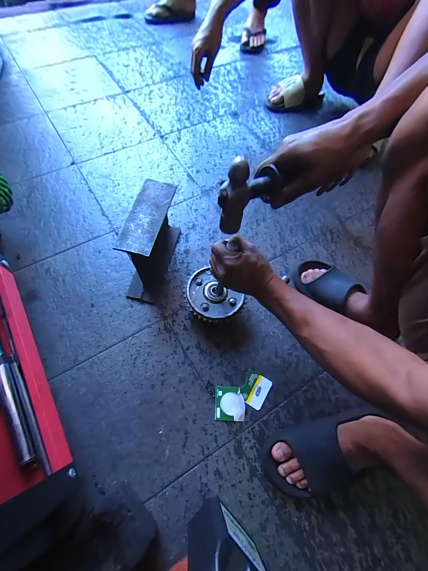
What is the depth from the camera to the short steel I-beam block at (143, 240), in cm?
51.1
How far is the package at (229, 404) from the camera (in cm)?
46.7
